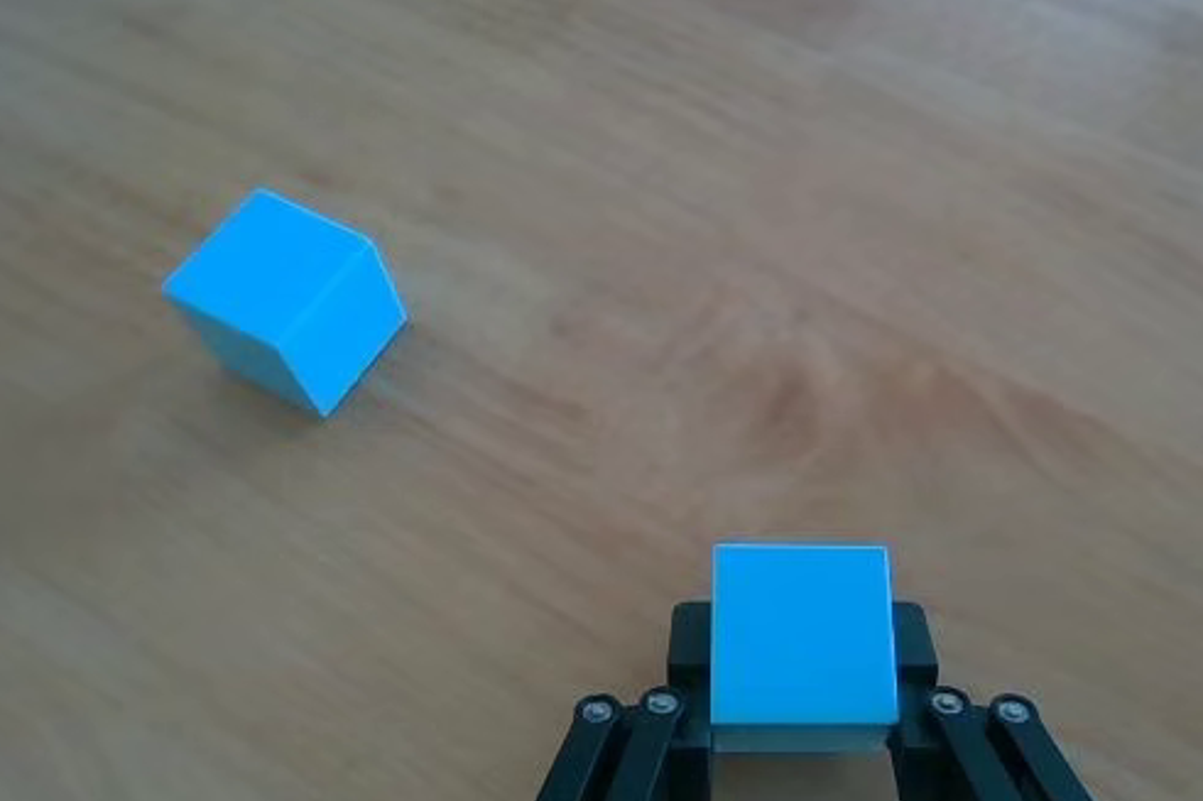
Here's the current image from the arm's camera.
the light blue building block at column 290, row 297 width across: 4.1 cm
